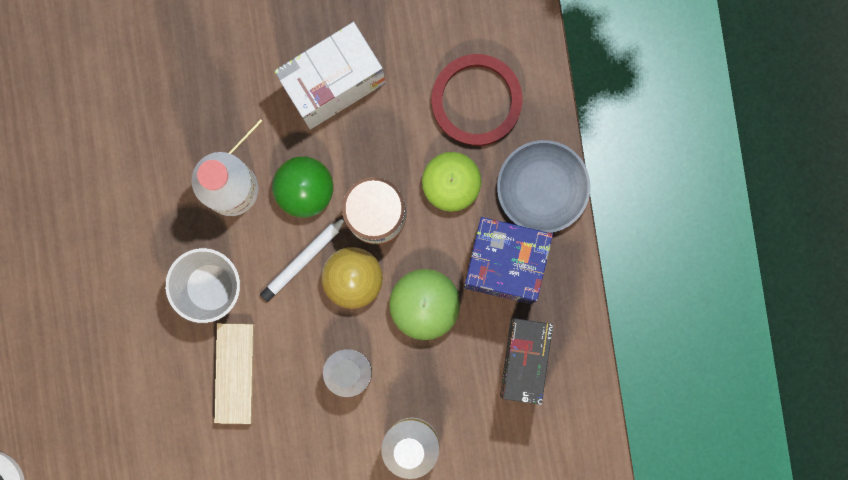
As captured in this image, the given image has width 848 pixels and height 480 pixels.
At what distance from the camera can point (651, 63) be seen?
362.4 centimetres

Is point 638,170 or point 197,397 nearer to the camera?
point 197,397

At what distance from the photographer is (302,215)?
9.185ft

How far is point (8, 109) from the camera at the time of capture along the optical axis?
2852 mm

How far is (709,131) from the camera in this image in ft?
11.875

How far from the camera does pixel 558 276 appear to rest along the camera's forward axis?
9.315ft

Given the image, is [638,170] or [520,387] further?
[638,170]

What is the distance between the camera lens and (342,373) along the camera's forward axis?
8.941ft

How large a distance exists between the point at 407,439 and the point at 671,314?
3.524 feet

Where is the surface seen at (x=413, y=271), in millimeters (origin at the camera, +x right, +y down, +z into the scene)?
(-11, 34, 2798)

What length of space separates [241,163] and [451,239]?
10.69 inches

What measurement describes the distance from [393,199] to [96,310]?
36.8 cm

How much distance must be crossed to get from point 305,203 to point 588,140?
3.001 feet

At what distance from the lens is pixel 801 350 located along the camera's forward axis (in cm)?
331.3

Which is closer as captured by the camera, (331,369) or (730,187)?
(331,369)

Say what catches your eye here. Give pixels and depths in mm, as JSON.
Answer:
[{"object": "box", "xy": [508, 261], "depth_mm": 2640}, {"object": "can", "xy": [374, 210], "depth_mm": 2721}]

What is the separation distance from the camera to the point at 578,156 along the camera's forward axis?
281.6 centimetres

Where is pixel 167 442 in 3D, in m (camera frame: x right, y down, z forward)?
(-0.280, 0.221, 2.835)
